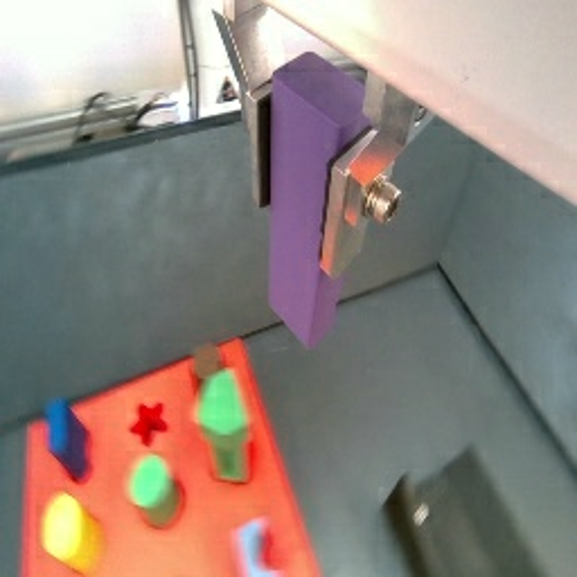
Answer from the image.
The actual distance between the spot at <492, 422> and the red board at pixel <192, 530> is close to 36.4 cm.
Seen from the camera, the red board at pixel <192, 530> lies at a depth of 32.1 cm.
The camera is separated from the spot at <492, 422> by 43.5 cm.
